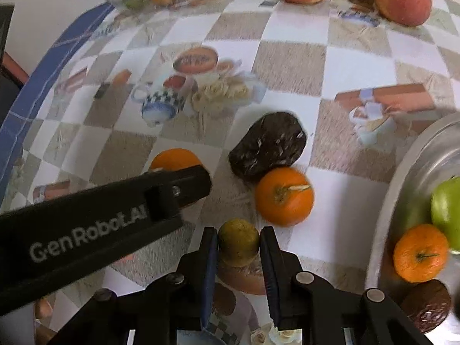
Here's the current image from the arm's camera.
Operator: If objects were handed over in order from the top of the image to the bottom, which of the small yellow-brown fruit near (239, 242) or the dark wrinkled fruit near (268, 148) would be handed over first?
Robot: The dark wrinkled fruit
Operator: In a y-up frame laid over the photo, is the y component of the offset vector from the dark wrinkled fruit near (268, 148) toward the small yellow-brown fruit near (239, 242) negative or positive?
Robot: Negative
